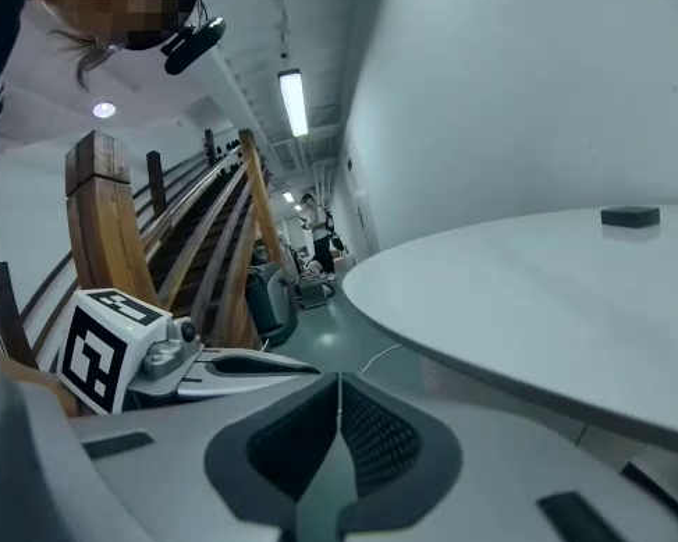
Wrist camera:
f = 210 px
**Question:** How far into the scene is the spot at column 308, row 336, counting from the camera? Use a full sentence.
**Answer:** The spot at column 308, row 336 appears at a camera distance of 192.0 cm.

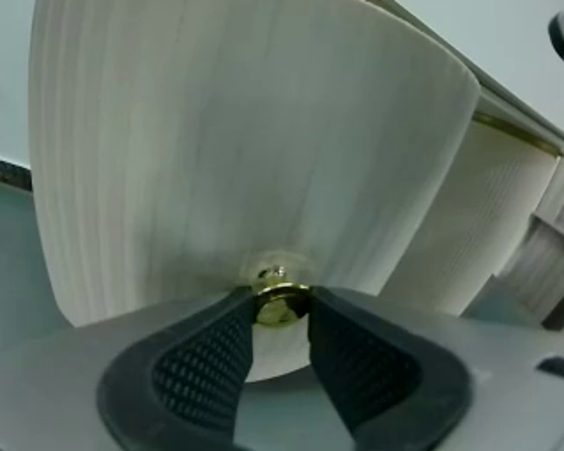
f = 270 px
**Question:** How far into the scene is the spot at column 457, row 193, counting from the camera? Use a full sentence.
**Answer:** The spot at column 457, row 193 appears at a camera distance of 61.9 cm.

